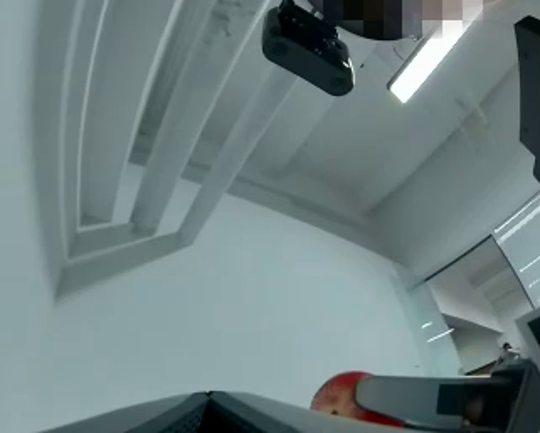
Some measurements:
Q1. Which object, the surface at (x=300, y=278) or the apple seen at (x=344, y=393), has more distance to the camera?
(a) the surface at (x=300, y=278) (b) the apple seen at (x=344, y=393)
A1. (a) the surface at (x=300, y=278)

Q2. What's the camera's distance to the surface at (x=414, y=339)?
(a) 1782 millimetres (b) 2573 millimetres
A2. (a) 1782 millimetres

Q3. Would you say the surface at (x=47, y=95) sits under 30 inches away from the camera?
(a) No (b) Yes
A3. (b) Yes

